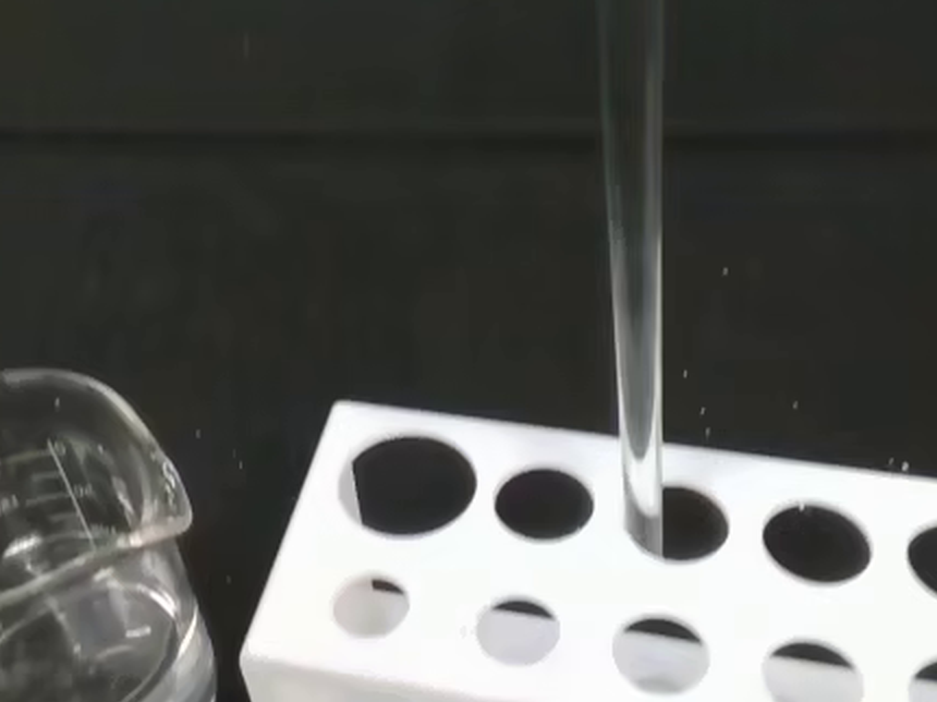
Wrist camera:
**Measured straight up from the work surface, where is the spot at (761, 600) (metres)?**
0.089 metres

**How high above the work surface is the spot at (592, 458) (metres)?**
0.088 metres

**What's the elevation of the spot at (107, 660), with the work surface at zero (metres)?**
0.035 metres

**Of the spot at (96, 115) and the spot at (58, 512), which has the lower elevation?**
The spot at (96, 115)

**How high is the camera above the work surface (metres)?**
0.324 metres

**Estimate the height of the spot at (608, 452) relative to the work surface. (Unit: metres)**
0.088 metres

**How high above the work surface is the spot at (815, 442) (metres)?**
0.000 metres

